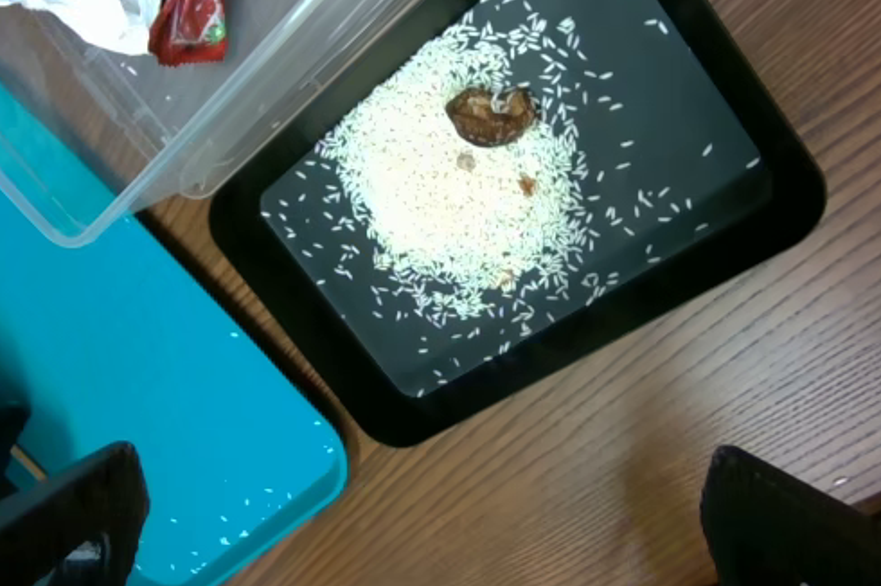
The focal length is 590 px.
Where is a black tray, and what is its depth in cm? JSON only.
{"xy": [759, 198], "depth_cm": 28.7}
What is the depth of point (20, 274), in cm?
44.3
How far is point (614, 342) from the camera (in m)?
0.332
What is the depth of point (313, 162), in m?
0.347
